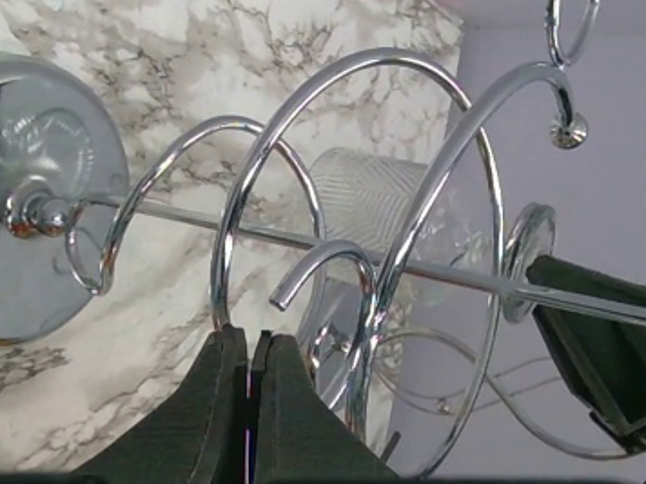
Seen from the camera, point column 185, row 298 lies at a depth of 50.1 centimeters.
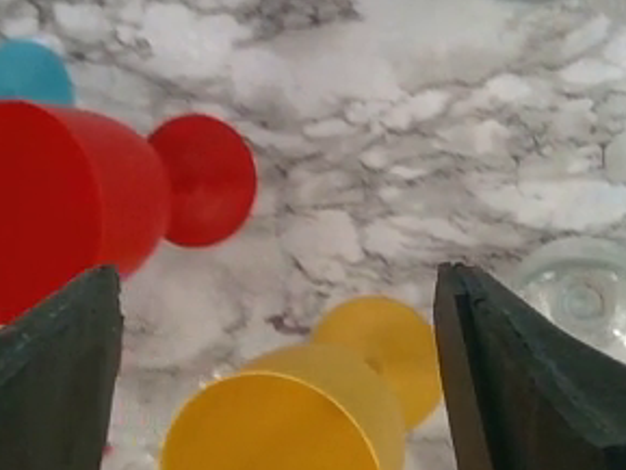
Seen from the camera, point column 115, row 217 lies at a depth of 31.6 centimeters.
